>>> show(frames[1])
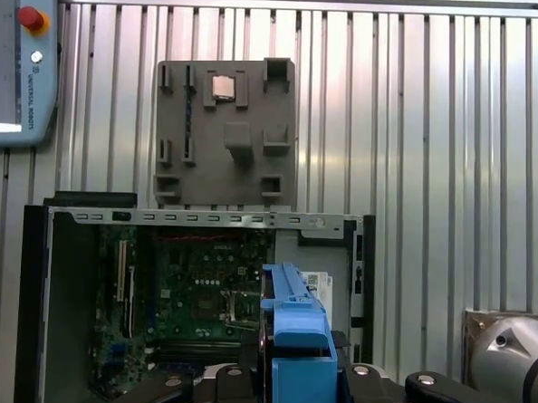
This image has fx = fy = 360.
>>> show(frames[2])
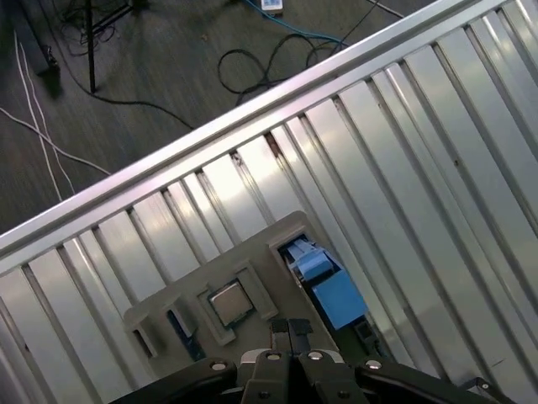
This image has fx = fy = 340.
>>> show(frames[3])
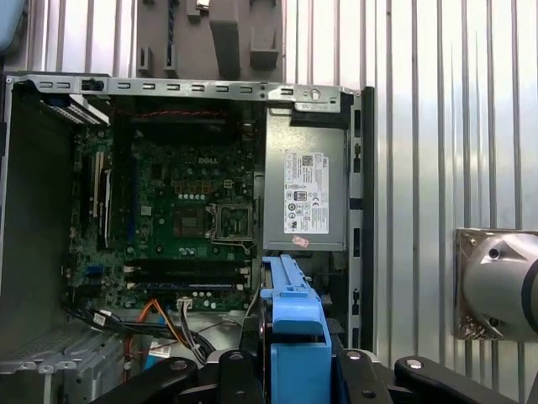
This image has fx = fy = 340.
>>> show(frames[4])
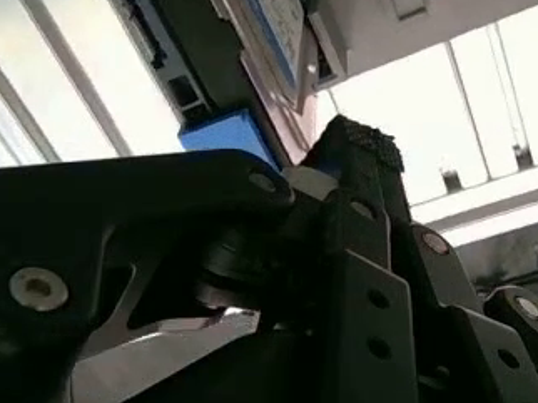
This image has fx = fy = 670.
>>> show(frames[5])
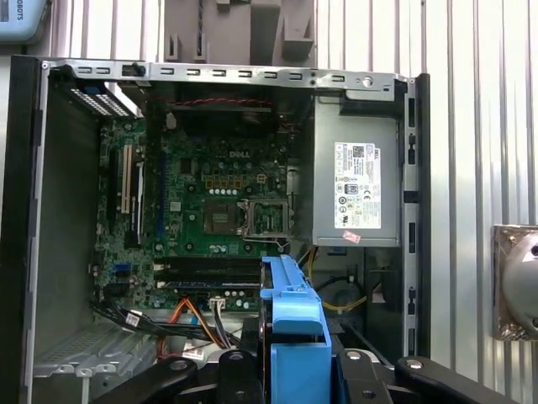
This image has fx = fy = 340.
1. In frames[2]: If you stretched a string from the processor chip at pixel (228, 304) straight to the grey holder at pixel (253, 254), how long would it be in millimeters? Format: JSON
{"estimate_mm": 53}
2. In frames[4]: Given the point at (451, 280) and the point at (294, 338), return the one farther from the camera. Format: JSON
{"estimate": "point at (451, 280)"}
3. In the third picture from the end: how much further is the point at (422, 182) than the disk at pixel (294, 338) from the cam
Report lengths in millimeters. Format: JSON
{"estimate_mm": 372}
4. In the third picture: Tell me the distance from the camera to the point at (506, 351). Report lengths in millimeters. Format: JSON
{"estimate_mm": 489}
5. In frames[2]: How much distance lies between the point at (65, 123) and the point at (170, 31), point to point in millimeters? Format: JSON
{"estimate_mm": 504}
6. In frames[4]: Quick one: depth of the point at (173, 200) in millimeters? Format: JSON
{"estimate_mm": 99}
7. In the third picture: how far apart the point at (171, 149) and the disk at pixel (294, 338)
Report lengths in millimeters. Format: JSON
{"estimate_mm": 383}
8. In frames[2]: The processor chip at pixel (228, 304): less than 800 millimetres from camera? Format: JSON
{"estimate": true}
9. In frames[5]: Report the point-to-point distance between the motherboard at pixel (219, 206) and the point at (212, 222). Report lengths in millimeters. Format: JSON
{"estimate_mm": 22}
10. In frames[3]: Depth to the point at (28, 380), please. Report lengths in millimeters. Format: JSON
{"estimate_mm": 301}
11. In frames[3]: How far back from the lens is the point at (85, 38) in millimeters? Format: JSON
{"estimate_mm": 475}
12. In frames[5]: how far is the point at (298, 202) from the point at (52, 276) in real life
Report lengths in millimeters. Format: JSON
{"estimate_mm": 259}
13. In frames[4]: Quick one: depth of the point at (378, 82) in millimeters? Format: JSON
{"estimate_mm": 333}
